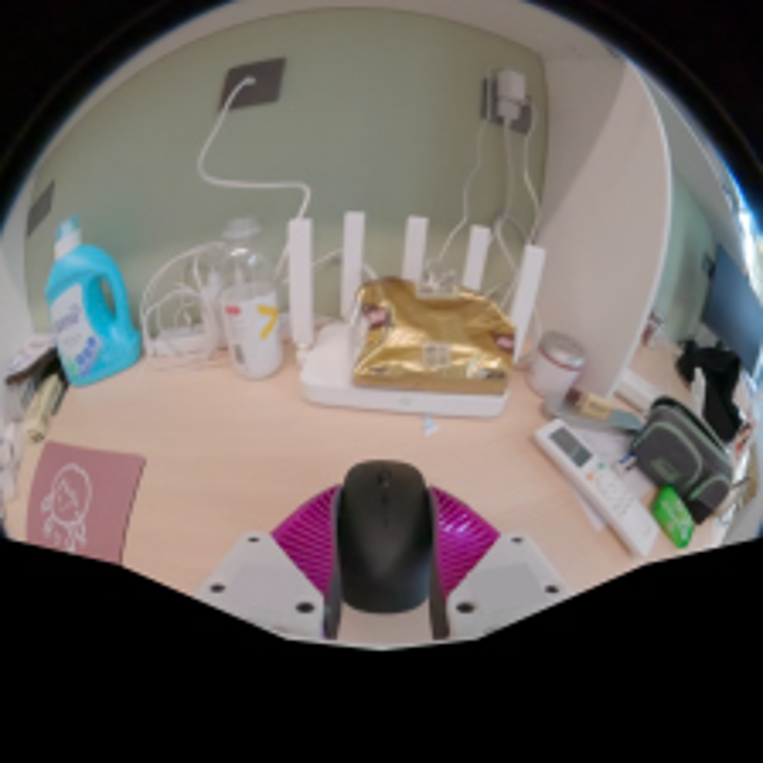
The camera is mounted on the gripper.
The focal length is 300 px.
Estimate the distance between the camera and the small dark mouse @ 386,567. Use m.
0.104

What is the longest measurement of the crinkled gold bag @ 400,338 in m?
0.149

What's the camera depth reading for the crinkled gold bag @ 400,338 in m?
0.278

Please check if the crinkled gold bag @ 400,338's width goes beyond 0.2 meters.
nope

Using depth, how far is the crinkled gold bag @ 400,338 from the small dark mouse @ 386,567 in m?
0.209

